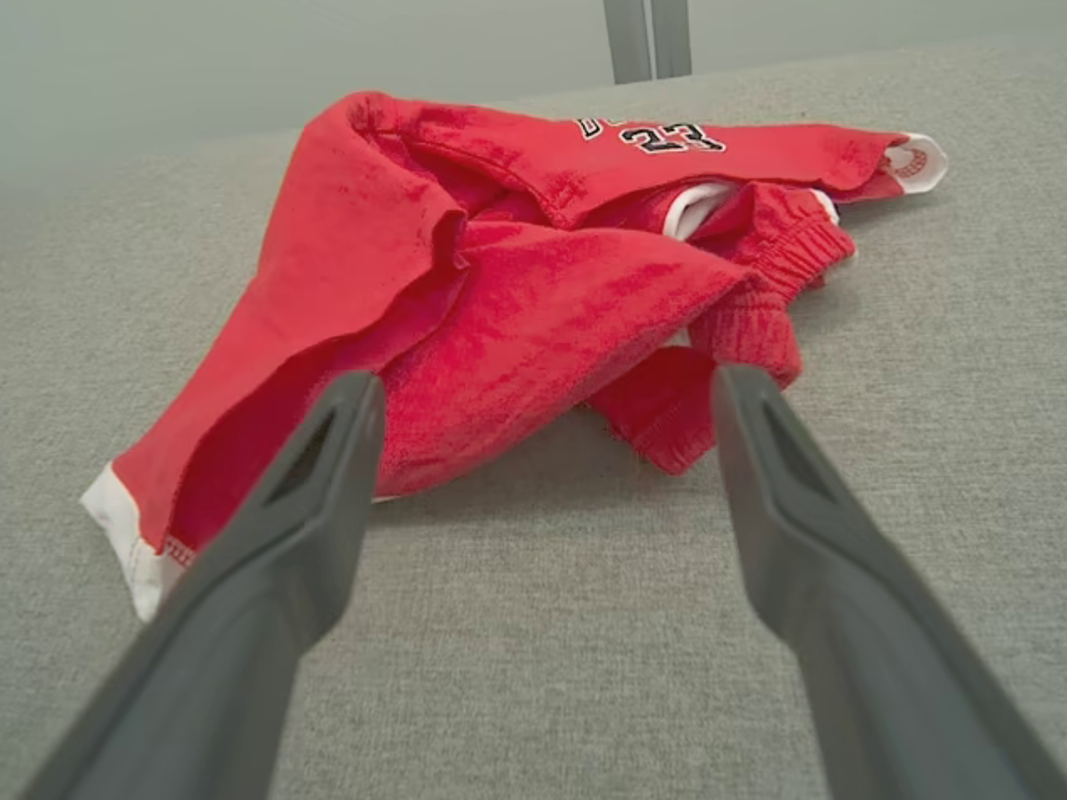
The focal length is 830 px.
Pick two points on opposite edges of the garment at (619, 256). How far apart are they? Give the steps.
Actual size: about 28.1 cm
Edges: (197, 369), (944, 170)
Size in pixels = sqrt((944 - 197)^2 + (369 - 170)^2) = 773 px
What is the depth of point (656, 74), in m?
0.79
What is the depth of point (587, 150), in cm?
30.3
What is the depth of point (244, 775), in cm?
6.7
